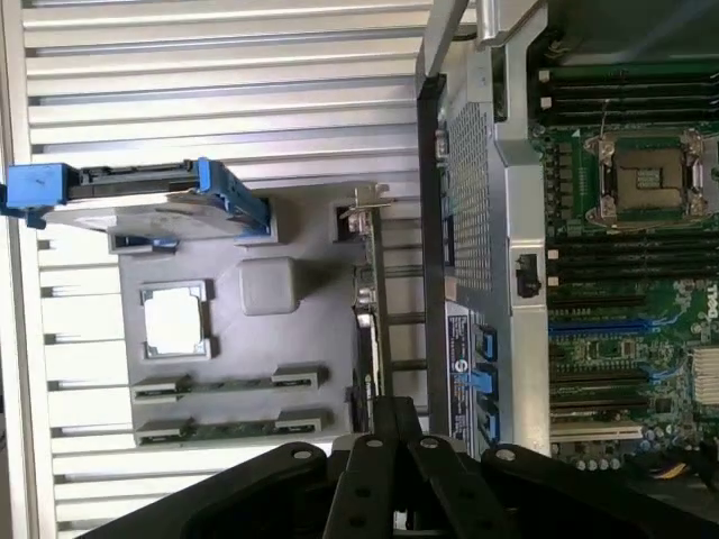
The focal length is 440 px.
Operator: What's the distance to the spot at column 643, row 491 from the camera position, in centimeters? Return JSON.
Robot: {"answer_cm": 33.6}
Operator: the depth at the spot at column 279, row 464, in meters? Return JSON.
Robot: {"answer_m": 0.095}
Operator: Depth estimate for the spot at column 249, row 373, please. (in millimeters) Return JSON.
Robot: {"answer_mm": 363}
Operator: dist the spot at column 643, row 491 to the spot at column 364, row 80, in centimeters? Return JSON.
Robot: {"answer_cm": 39.5}
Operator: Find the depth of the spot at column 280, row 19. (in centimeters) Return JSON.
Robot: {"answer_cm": 37.0}
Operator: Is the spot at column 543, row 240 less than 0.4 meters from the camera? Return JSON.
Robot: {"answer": true}
